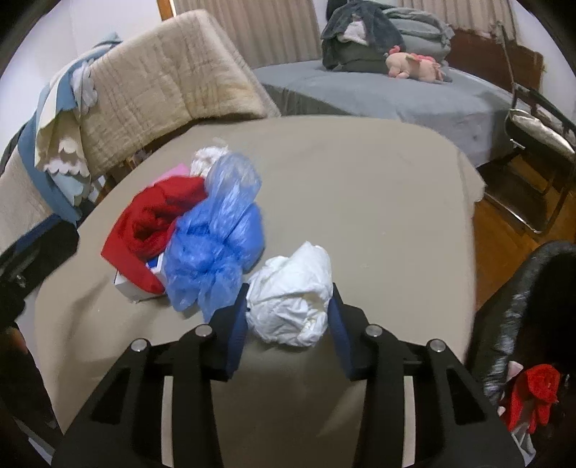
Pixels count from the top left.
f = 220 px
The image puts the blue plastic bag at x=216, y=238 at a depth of 15 cm.
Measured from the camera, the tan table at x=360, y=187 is 20 cm away.
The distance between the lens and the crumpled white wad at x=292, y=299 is 9 cm.
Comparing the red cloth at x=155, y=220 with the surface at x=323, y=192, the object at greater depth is the surface at x=323, y=192.
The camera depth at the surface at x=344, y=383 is 10 cm.
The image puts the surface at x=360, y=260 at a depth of 15 cm.
